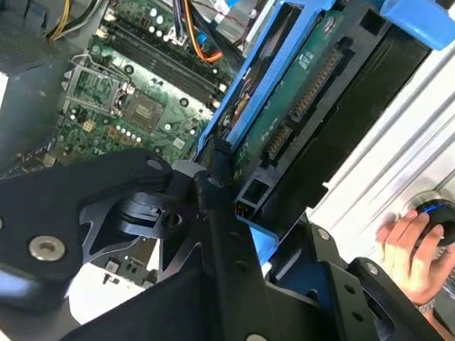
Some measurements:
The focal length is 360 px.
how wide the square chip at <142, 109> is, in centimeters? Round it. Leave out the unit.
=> 4
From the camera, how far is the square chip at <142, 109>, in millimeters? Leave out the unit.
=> 446
